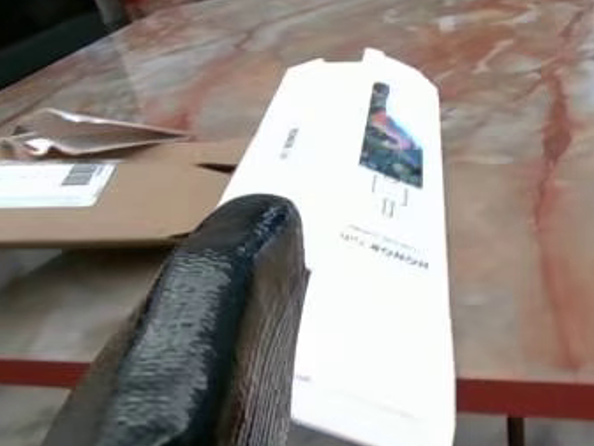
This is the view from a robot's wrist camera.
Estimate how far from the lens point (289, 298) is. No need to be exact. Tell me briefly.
Roughly 91 mm.
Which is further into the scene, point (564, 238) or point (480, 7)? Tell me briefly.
point (480, 7)
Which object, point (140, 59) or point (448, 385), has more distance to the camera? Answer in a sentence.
The farther one is point (140, 59).
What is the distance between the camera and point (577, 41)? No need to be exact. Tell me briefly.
492 mm or so.
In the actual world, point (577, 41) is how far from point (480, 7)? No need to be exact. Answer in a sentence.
It's about 163 mm.
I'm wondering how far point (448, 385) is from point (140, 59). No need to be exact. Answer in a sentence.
That's roughly 675 mm.
